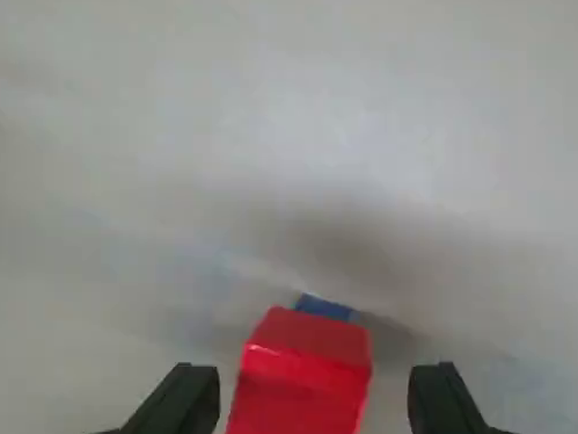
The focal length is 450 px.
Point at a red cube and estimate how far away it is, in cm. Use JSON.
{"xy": [307, 367], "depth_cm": 16.1}
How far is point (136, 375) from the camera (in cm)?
27.6
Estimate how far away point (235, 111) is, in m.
0.259
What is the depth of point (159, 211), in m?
0.265
